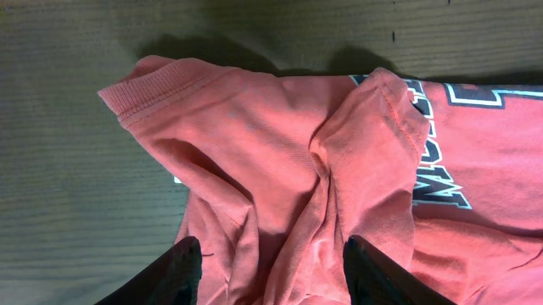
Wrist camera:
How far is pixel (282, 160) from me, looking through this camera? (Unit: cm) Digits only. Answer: 16.3
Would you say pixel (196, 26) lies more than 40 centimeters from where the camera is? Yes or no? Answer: No
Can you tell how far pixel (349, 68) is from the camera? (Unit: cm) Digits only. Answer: 16.9
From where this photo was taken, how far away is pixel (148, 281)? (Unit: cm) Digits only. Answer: 6.2
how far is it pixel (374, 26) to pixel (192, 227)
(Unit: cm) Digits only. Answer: 17.2
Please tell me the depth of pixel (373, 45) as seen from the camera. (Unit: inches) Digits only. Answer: 6.6
